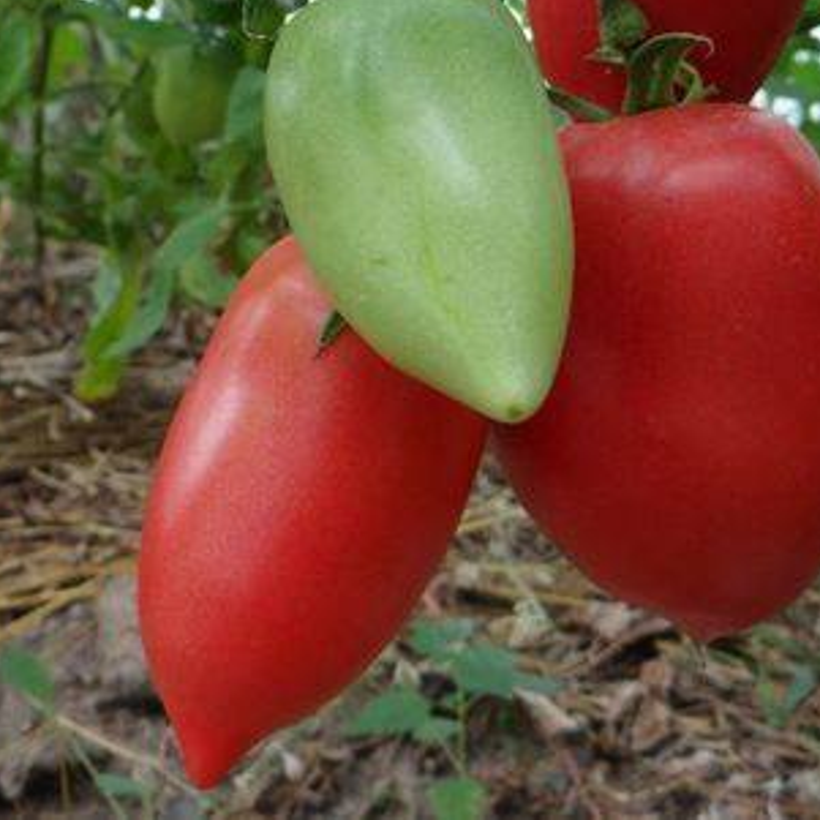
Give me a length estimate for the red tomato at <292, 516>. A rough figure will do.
That's around 10 centimetres.
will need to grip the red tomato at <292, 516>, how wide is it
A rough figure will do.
About 5 centimetres, judging by the image.
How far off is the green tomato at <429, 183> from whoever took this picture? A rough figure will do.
39 centimetres, roughly.
